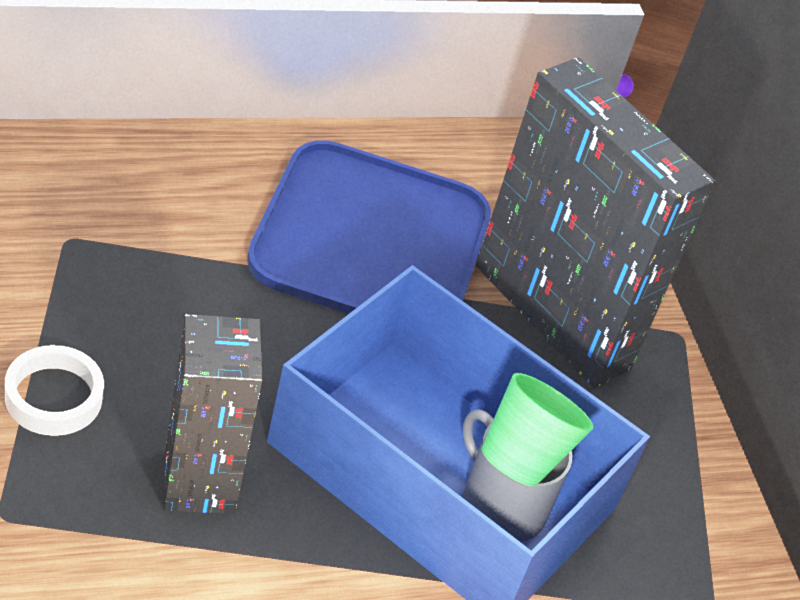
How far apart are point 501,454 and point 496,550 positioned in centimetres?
9.0

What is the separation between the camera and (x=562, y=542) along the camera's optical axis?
158.5 centimetres

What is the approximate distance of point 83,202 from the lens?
186.6cm

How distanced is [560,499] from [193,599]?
392 millimetres

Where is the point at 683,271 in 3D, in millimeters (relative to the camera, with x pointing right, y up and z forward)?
(360, 36, 2141)

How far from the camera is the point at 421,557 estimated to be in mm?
1617

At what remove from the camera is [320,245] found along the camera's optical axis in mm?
1886

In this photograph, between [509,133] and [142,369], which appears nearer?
[142,369]

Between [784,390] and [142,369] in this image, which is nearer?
[142,369]

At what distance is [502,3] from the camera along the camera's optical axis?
1.989m

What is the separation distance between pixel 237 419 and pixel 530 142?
46.1cm

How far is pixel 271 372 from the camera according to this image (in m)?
1.751

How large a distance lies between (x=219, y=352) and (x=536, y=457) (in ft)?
1.014

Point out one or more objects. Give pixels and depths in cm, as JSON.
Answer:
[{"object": "tray", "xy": [364, 227], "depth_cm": 191.9}]

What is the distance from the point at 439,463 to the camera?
1.707 m

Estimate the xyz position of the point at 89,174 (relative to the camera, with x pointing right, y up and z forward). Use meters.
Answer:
(-0.350, 0.141, 1.897)

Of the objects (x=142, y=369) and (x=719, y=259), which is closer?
(x=142, y=369)

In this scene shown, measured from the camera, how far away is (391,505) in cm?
160.5
